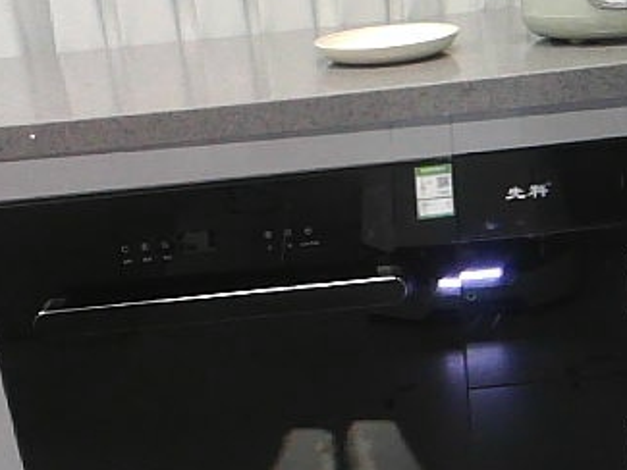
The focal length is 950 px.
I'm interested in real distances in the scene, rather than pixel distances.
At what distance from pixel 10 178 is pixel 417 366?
0.55 m

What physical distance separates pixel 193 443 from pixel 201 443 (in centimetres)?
1.0

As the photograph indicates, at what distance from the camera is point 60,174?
1.14 m

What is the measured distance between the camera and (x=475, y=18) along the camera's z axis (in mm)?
1592

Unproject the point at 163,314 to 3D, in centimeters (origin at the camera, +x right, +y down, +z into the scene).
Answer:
(-18.4, 9.9, 117.5)

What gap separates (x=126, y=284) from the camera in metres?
1.18

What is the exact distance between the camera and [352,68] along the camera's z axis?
125.0 cm

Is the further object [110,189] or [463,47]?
[463,47]

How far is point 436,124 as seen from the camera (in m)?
1.11

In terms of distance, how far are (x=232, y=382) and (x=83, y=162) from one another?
333 mm

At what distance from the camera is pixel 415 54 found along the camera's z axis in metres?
1.23

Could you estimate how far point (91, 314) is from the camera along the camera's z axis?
1172mm

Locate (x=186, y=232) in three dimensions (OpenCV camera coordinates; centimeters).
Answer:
(-15.4, -0.3, 116.2)

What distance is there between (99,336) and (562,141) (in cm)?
61.3

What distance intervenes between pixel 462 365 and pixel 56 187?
1.798 ft

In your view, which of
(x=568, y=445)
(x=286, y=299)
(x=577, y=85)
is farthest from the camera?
(x=568, y=445)

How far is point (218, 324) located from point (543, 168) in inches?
17.32

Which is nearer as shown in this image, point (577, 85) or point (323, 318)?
point (577, 85)

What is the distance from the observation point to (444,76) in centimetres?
112.7

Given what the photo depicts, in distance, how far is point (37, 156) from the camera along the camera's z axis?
1129 mm

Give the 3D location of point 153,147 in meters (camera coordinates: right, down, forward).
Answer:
(-0.187, -0.102, 1.124)

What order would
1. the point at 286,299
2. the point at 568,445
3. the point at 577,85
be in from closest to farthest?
the point at 577,85 → the point at 286,299 → the point at 568,445
